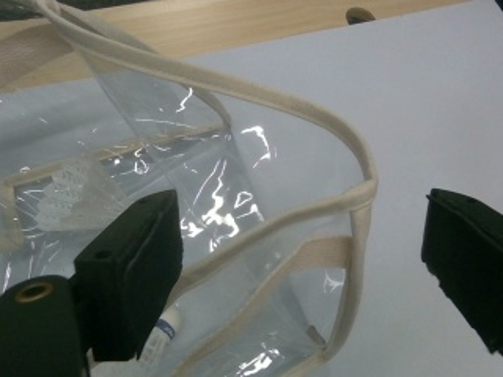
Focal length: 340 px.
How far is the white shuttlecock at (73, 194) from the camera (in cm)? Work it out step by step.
True span ≈ 5.9 cm
Opposite edges: (44, 194), (124, 194)
Span in the image = 124 - 44 = 80 px
Distance from the camera = focal length * true span / span in the image = 340 * 5.9 / 80 = 25.1 cm
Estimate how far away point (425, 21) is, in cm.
49.2
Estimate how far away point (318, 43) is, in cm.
42.6
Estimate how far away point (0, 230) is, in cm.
25.7
